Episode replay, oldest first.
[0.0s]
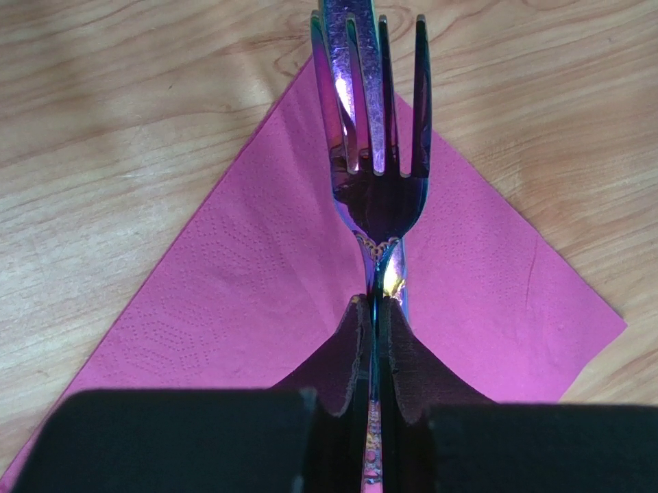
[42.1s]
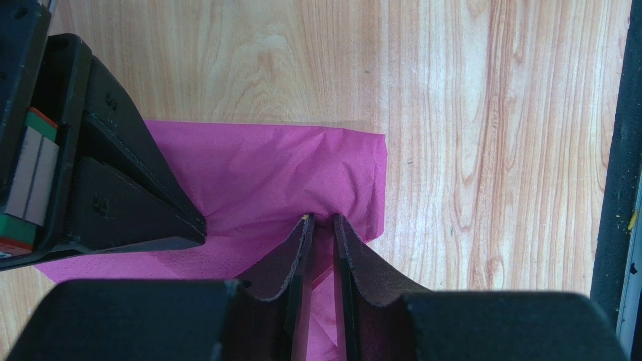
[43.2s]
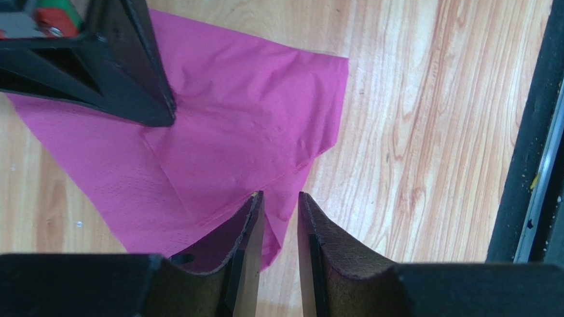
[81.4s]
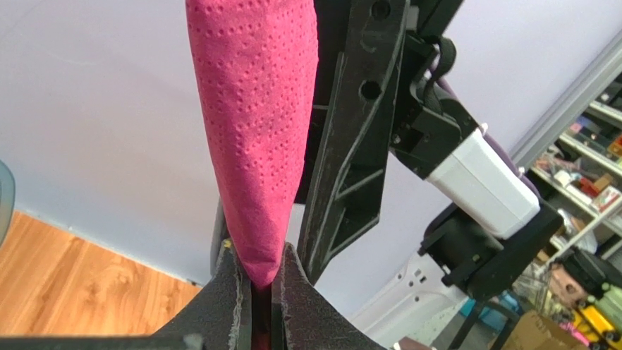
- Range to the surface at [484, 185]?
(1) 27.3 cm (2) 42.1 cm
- 2
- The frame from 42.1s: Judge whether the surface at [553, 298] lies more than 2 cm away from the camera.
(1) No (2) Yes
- 2
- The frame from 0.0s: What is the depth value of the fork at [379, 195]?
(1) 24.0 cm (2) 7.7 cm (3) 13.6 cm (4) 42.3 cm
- 3
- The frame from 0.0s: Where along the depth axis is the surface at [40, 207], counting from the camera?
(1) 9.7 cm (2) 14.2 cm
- 2
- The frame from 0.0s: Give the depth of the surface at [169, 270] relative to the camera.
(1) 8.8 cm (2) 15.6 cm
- 2
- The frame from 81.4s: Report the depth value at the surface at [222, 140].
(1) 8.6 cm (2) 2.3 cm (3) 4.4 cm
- 1
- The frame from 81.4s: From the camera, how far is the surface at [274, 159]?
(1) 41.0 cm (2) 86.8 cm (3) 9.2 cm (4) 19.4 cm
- 3
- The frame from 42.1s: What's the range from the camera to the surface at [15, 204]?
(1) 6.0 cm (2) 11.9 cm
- 1
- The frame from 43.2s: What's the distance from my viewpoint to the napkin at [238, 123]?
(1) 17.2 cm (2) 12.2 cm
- 1
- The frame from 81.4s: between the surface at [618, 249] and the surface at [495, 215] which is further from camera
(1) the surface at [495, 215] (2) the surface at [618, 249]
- 2
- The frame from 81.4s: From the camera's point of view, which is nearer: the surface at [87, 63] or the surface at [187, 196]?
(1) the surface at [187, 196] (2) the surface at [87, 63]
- 2
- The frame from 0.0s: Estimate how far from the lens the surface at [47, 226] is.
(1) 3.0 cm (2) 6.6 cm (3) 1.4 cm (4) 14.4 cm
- 4
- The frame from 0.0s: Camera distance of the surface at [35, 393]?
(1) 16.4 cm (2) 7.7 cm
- 1
